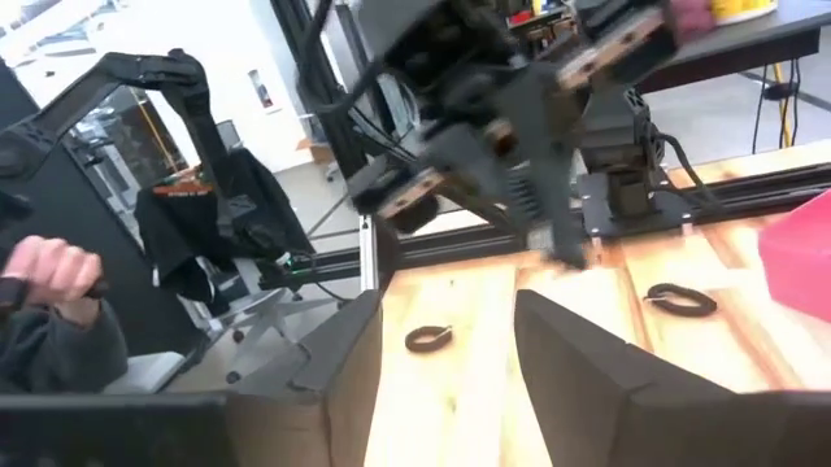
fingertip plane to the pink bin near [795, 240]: 10.3 inches
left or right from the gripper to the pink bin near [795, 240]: right
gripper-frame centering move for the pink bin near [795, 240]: right: 13.4 inches, down: 3.2 inches
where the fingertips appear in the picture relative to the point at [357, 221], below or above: below
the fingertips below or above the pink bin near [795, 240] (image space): below
